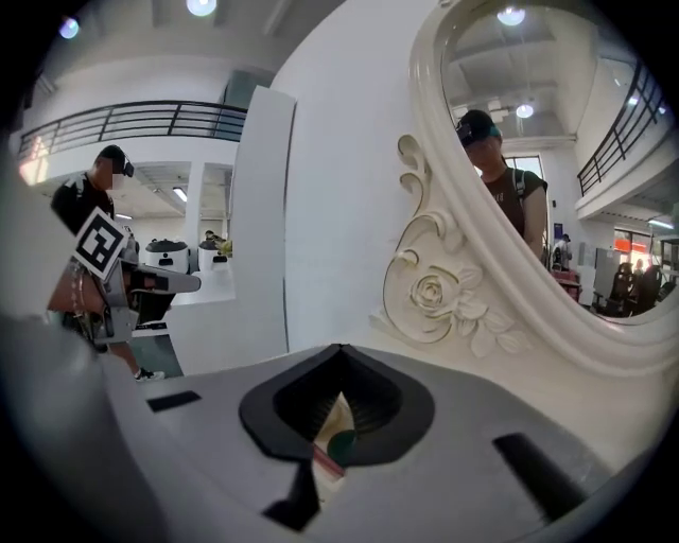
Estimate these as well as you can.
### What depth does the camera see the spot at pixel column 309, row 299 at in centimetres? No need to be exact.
Roughly 59cm from the viewpoint.

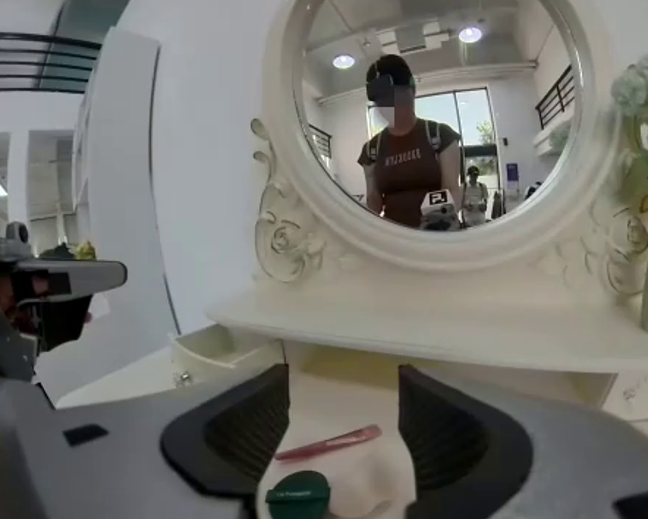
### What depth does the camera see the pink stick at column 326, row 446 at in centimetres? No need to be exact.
Roughly 17cm from the viewpoint.

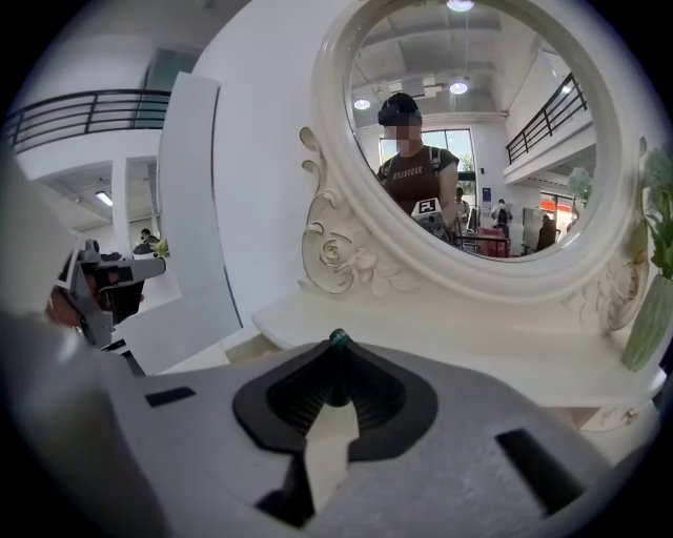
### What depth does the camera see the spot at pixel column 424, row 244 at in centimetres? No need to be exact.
Roughly 18cm from the viewpoint.

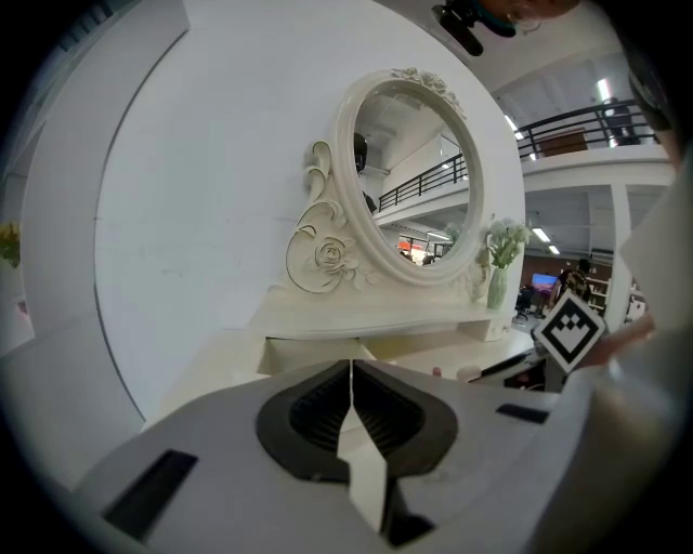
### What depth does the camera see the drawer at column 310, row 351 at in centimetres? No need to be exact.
Roughly 23cm from the viewpoint.

